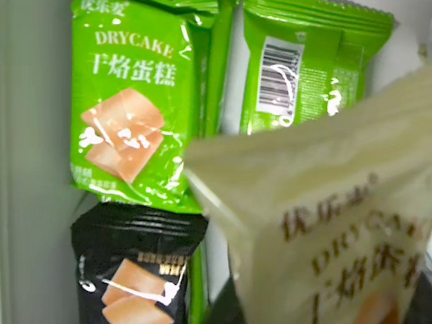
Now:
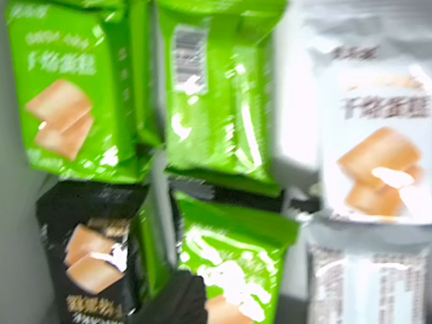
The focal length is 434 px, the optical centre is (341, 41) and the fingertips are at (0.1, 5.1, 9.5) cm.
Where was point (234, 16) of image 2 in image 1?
[335, 33]
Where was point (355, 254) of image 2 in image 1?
out of view
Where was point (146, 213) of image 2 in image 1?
[200, 250]
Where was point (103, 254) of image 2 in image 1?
[153, 294]
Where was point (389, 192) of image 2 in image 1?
out of view
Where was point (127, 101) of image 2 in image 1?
[201, 119]
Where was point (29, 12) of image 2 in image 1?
[103, 7]
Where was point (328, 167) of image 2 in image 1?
out of view
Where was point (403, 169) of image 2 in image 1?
out of view
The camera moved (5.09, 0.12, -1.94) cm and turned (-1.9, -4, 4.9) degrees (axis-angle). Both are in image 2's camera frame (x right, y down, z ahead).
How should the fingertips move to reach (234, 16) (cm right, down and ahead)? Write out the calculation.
Same point in image 1: (335, 33)
Lens distortion: small
With the camera's turn undone = (335, 33) rotated by (1.9, 4, -4.9) degrees = (364, 18)
Parallax in x = 364 − 234 = 130 px
Pixels from centre = 364 − 341 = 23 px
Depth = (focal length × move right − pixels from centre × move ahead) ÷ parallax = (434 × 5.09 − 23 × (-1.94)) ÷ 130 = (2209.06 − (-44.62)) ÷ 130 = 2253.68 ÷ 130 = 17.3 cm
Right of the camera = (x − centre x) × depth ÷ focal length = (234 − 341) × 17.3 ÷ 434 = -4.3 cm
Down from the camera = (y − centre y) × depth ÷ focal length = (16 − 41) × 17.3 ÷ 434 = -1.0 cm
Offset = (right, down, depth) − fingertips = (-4.3, -1.0, 17.3) − (0.1, 5.1, 9.5) = (-4.4, -6.1, 7.8) cm
Between the fingers? no
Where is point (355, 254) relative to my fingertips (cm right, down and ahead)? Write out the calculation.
Same point in image 1: out of view, so can't triangulate
Estimated depth ≈ 17.1 cm
Right of the camera ≈ 0.5 cm
Down from the camera ≈ 7.8 cm
Offset = (right, down, depth) − fingertips = (0.5, 7.8, 17.1) − (0.1, 5.1, 9.5) = (0.4, 2.7, 7.6) cm
Between the fingers? no
